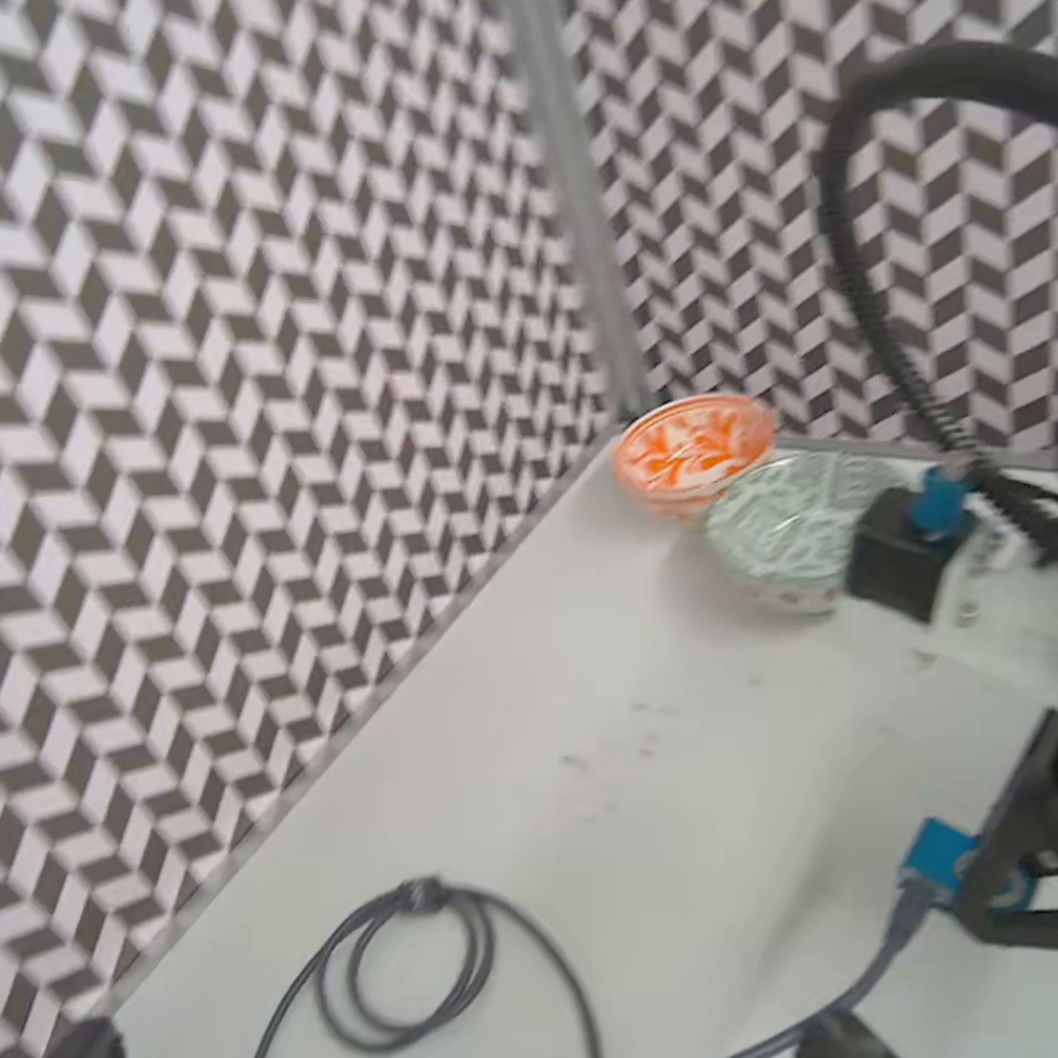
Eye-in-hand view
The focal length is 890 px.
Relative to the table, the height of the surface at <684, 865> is 0.0 cm.
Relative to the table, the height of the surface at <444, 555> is 2.2 cm.
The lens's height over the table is 40.6 cm.
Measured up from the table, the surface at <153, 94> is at 37.2 cm.
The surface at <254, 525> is 14.6 cm above the table.
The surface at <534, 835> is 0.0 cm above the table.
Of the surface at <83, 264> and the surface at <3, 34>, the surface at <3, 34> is higher.
